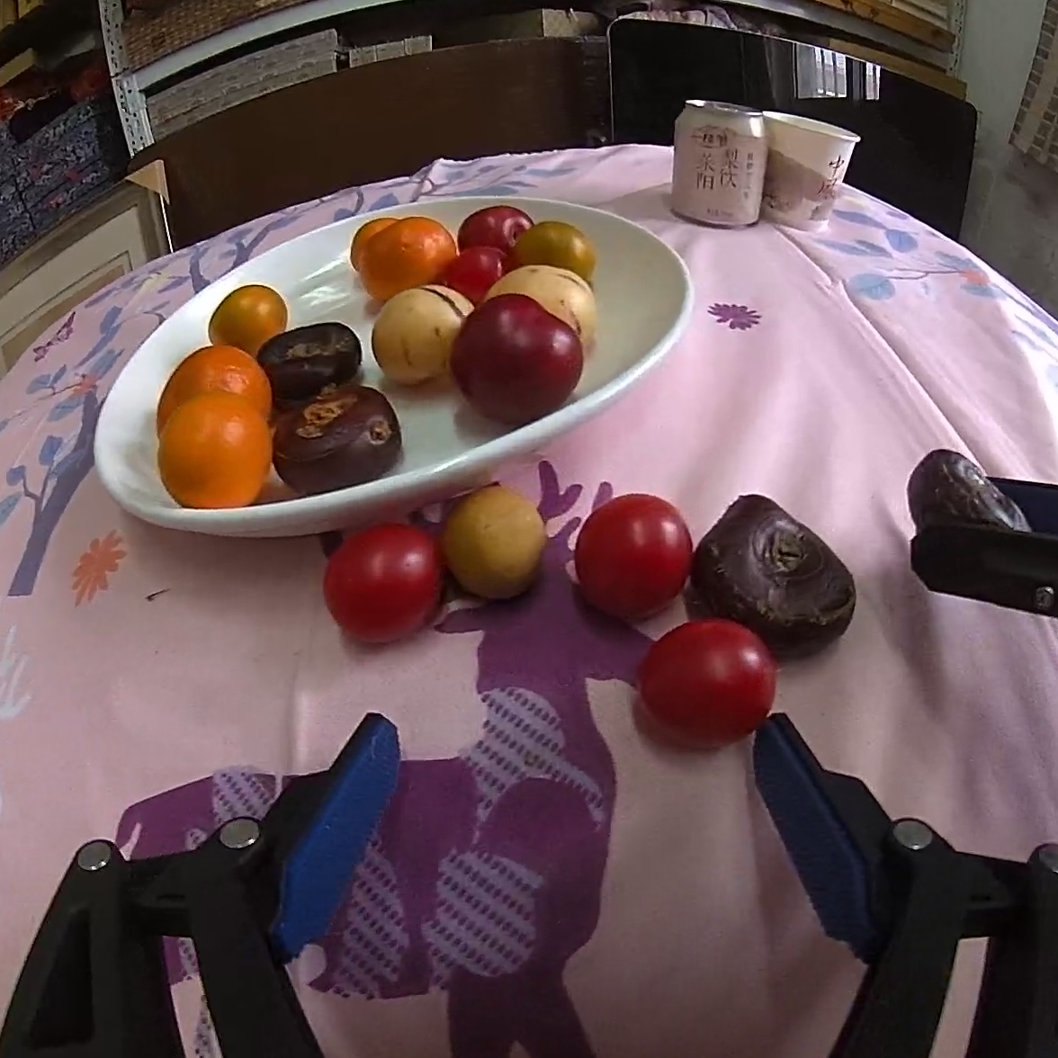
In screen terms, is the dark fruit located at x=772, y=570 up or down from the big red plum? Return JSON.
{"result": "down"}
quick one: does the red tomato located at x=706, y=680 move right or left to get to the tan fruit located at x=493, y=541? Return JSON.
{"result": "left"}
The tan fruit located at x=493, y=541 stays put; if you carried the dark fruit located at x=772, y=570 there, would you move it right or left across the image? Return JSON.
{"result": "left"}
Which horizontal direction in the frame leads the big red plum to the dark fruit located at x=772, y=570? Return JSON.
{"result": "right"}
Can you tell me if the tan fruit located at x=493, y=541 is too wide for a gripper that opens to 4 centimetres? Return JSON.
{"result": false}
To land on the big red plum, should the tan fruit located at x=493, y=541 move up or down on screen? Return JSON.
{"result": "up"}
